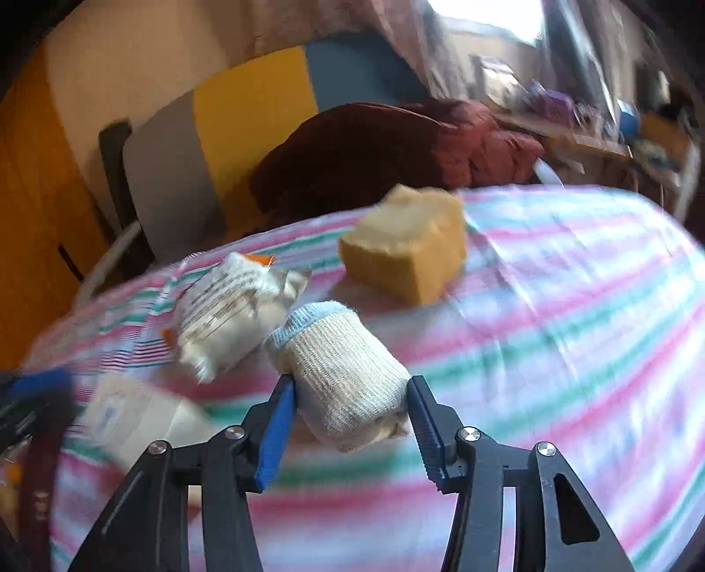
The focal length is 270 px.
**Judge whether the spot at pixel (384, 185) lies more than 70 cm away from the camera. Return a boolean.**
False

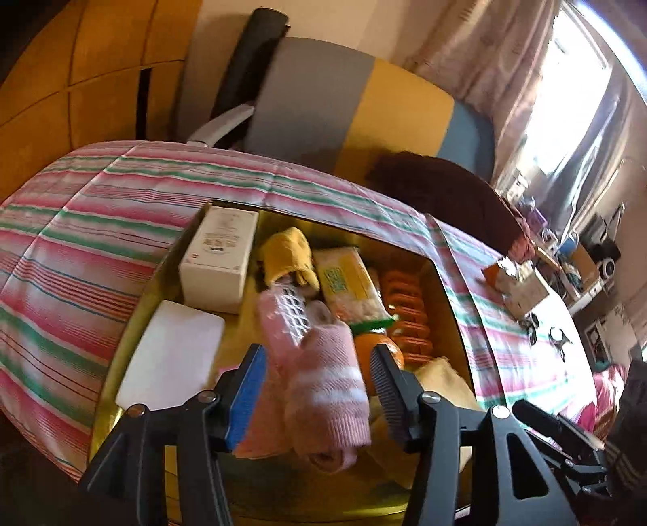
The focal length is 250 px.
**Judge whether the spot at pixel (360, 439) lies more than 30 cm away from the camera. Return a boolean.**
False

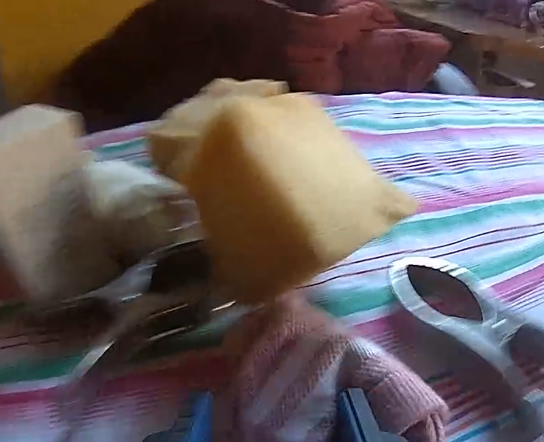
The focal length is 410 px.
**Judge whether the spot at pixel (219, 426) lies more than 6 cm away from the camera. Return a boolean.**
True

